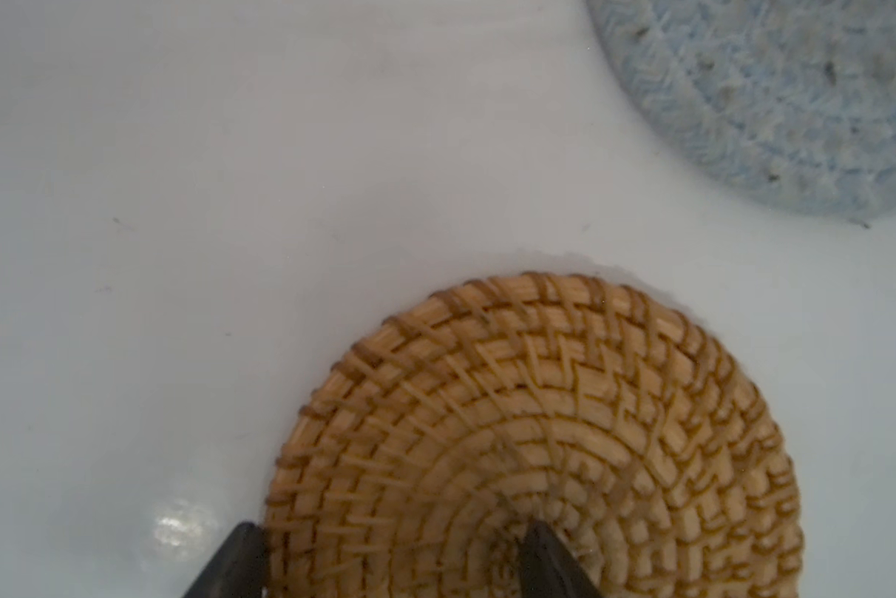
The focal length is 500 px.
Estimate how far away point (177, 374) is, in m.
0.097
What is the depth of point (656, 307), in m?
0.095
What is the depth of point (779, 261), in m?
0.097
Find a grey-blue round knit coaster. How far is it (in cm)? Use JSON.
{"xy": [851, 0], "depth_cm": 9.0}
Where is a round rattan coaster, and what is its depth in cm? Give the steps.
Position in the image: (545, 398)
Opposite edges: (267, 500), (798, 500)
Size in the image = 798 - 267 = 531 px
Real size ~ 10.3 cm
Depth = focal length * real size / size in the image = 500 * 10.3 / 531 = 9.7 cm
